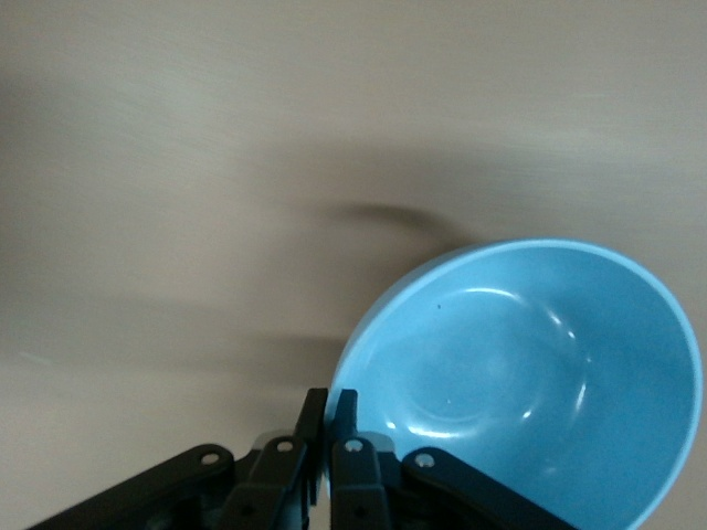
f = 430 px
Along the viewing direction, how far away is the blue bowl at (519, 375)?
0.19 m
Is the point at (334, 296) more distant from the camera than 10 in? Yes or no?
no
